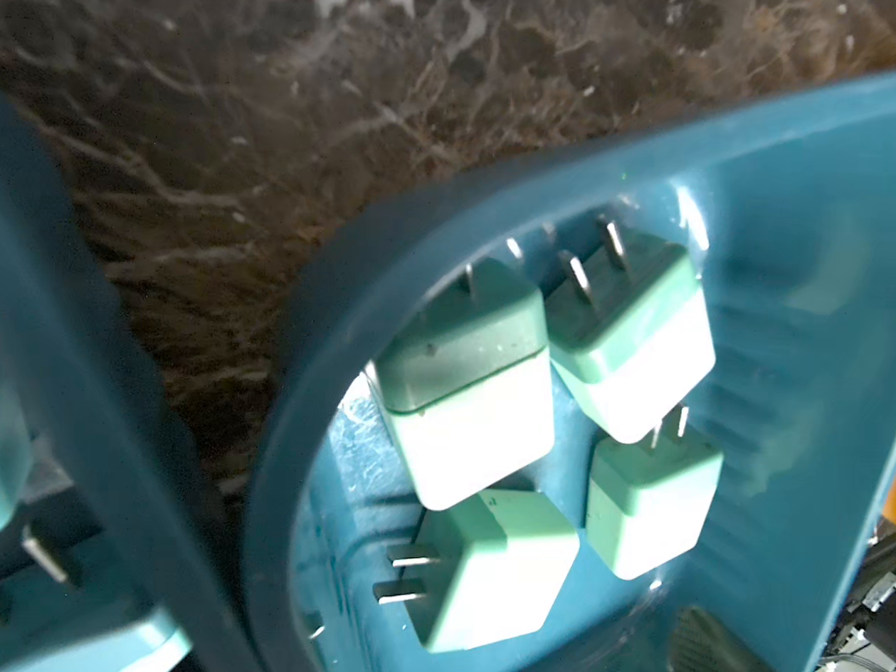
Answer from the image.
Query: Please check if the fingers are aligned to the mint green plug at 489,557 within 0.8 cm. Yes or no?
Result: No
Query: How far from the camera would you say the mint green plug at 489,557 is (cm)? A rough figure will do.
Result: 13 cm
